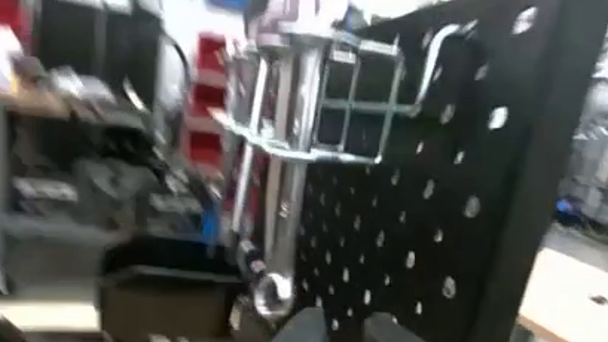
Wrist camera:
distance, fingertips to the peg board at (425, 225) - 2.5 inches
